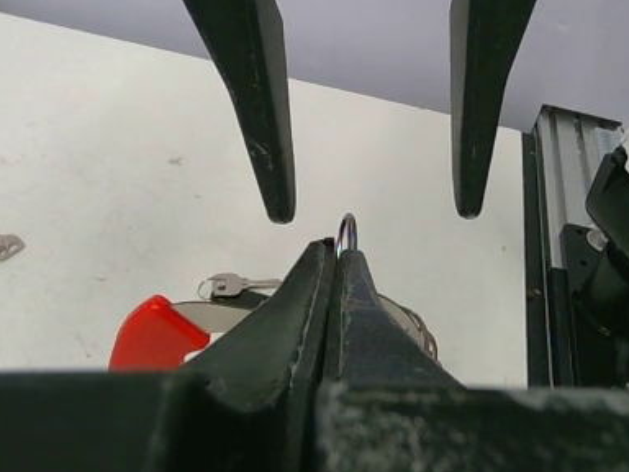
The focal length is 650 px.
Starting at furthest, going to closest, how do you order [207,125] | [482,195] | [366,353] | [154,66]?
1. [154,66]
2. [207,125]
3. [482,195]
4. [366,353]

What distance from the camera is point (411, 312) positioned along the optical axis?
1.575 ft

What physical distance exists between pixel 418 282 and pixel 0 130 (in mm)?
394

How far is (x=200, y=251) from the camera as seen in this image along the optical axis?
0.507m

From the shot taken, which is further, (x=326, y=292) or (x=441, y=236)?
(x=441, y=236)

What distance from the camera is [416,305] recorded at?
0.491 metres

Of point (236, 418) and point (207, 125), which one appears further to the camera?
point (207, 125)

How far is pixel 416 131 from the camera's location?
662 mm

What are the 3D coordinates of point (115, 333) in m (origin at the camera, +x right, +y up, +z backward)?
(-0.133, -0.065, -0.446)

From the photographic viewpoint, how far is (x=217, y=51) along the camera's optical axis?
0.146 metres

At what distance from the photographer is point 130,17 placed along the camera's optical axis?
2.501 feet

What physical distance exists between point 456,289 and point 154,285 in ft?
0.750

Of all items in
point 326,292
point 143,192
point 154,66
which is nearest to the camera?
point 326,292

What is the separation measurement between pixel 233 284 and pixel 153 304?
311 mm

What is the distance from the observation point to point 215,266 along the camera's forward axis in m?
0.497

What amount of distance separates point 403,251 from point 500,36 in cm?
39.5

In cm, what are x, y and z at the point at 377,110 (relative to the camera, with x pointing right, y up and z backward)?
(6.8, 13.4, -68.2)

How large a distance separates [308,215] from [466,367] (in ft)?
0.602

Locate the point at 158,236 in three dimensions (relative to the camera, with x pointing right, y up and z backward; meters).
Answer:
(-0.121, 0.000, -0.514)

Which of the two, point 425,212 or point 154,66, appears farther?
point 154,66

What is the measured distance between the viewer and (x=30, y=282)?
1.539ft

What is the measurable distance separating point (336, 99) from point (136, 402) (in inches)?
26.52

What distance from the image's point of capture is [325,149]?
61.9 cm
